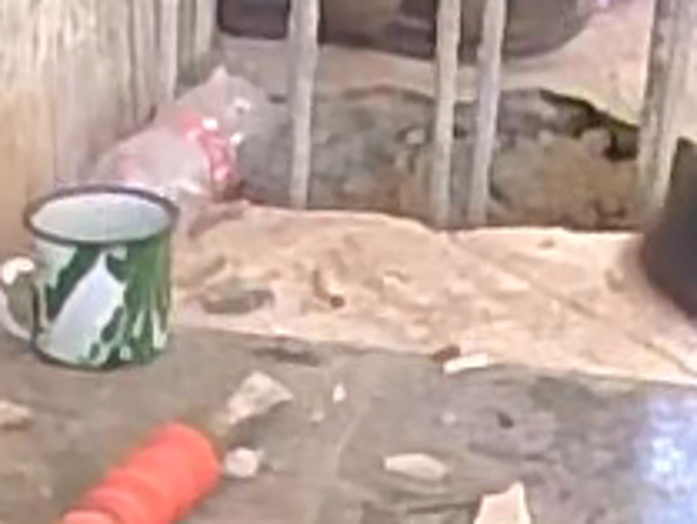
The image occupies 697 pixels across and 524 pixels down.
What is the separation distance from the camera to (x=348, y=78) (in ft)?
4.418

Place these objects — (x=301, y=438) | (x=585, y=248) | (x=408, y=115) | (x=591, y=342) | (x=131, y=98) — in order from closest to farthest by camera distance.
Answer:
(x=301, y=438) → (x=591, y=342) → (x=585, y=248) → (x=131, y=98) → (x=408, y=115)

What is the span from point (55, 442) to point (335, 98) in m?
0.548

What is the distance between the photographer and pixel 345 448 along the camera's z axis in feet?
2.754

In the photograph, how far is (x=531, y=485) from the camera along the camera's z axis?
82.4 centimetres

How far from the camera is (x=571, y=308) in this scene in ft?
3.284

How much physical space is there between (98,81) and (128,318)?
0.872 ft

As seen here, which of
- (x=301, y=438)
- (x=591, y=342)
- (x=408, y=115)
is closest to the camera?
(x=301, y=438)

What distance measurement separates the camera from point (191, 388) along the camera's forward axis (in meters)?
0.888

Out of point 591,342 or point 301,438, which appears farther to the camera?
point 591,342

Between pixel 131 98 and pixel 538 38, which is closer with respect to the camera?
pixel 131 98

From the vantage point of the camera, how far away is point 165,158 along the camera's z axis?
1082 millimetres

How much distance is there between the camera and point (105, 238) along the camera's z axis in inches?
36.05

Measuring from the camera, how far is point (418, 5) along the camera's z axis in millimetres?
1511

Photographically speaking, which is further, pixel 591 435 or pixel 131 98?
pixel 131 98

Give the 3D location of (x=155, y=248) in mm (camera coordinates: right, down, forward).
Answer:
(-92, -6, 892)

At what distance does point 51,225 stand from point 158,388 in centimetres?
9.8

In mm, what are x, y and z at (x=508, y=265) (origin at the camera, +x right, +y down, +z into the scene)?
(88, 2, 1054)

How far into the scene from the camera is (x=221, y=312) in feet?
3.220

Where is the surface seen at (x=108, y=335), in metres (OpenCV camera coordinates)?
(-0.117, 0.036, 0.908)

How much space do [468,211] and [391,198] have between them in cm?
8.3

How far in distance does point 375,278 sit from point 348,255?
3.6 centimetres

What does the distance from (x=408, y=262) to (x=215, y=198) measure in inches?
5.34
